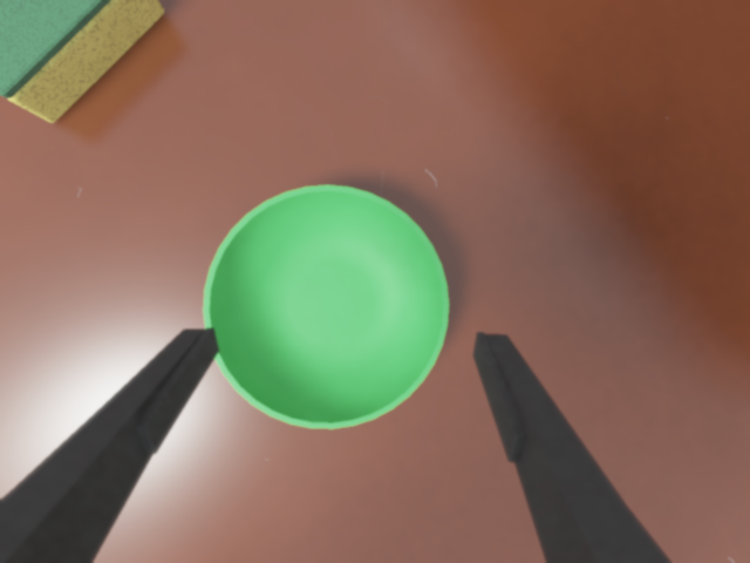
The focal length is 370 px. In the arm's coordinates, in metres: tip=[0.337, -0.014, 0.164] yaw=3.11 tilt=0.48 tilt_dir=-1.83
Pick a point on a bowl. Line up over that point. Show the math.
Bowl: at (326, 306)
Spot straight below the gripper: (339, 306)
Offset right in the picture ≈ -0.009 m
Offset up in the picture ≈ 0.000 m
Picture right, in the arm's axes = (cos(yaw), sin(yaw)) = (cos(3.11), sin(3.11)) = (-1.000, 0.032)
Picture up, in the arm's axes = (-sin(yaw), cos(yaw)) = (-0.032, -1.000)
Move = offset right * picture right + offset up * picture up = -0.009 * (-1.000, 0.032) + 0.000 * (-0.032, -1.000) = (0.009, 0.000) m
New position = tip + move = (0.337, -0.014) + (0.009, 0.000) = (0.346, -0.014) m
Distance to move = sqrt(0.009^2 + 0.000^2) = 0.009 m
Lined up before the move (within 0.02 m)? 0.009 < 0.02, so yes
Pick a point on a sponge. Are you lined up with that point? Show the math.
Sponge: at (65, 47)
Spot straight below the gripper: (339, 306)
Offset right in the picture ≈ -0.148 m
Offset up in the picture ≈ 0.138 m
Picture right, in the arm's axes = (cos(yaw), sin(yaw)) = (cos(3.11), sin(3.11)) = (-1.000, 0.032)
Picture up, in the arm's axes = (-sin(yaw), cos(yaw)) = (-0.032, -1.000)
Move = offset right * picture right + offset up * picture up = -0.148 * (-1.000, 0.032) + 0.138 * (-0.032, -1.000) = (0.144, -0.143) m
New position = tip + move = (0.337, -0.014) + (0.144, -0.143) = (0.481, -0.157) m
Distance to move = sqrt(0.144^2 + (-0.143)^2) = 0.203 m
Lined up (within 0.02 m)? 0.203 >= 0.02, so no
